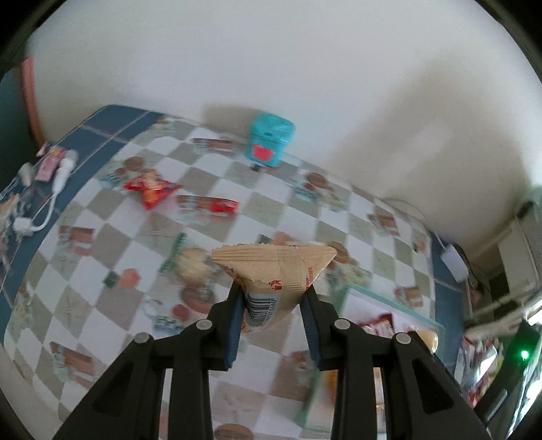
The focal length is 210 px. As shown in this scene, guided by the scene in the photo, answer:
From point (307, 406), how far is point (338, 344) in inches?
8.84

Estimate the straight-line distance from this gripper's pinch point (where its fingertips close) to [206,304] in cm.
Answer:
16.8

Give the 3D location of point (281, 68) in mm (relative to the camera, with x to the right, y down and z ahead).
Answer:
(22, -328, 320)

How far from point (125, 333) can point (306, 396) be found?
26.1 cm

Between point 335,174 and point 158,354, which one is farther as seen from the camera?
point 335,174

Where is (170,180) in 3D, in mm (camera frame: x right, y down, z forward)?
(-185, -98, 348)

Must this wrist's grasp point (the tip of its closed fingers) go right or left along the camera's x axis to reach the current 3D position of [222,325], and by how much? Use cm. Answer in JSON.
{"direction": "left", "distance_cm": 1.9}

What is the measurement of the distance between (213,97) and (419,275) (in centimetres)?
64.5

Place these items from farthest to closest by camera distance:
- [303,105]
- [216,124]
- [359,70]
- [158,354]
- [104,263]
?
1. [216,124]
2. [303,105]
3. [359,70]
4. [104,263]
5. [158,354]

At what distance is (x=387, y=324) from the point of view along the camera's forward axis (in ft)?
0.921

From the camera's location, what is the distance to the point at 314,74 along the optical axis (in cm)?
31.3

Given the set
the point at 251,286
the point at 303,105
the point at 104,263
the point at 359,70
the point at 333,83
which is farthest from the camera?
the point at 303,105

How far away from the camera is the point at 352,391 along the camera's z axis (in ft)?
0.143

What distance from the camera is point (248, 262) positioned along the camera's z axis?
4.00 inches

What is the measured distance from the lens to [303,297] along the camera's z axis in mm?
105

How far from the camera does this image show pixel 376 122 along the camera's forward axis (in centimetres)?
34.9

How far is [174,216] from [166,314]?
15.7 cm

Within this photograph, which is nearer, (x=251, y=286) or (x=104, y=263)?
(x=251, y=286)

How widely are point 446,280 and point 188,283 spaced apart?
2.108 feet

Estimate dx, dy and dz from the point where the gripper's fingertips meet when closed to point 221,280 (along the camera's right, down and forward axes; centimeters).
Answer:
(-6.9, 3.3, 15.3)

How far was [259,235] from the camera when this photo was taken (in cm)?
34.0

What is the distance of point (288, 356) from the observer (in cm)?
25.0

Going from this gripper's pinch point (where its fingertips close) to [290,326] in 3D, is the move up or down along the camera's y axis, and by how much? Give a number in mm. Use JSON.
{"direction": "down", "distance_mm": 99}

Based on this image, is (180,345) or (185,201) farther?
(185,201)

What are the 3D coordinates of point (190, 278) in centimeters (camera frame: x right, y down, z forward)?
(-10.6, 6.0, 25.6)

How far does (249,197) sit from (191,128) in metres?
0.254

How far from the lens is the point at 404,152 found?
1.226 ft
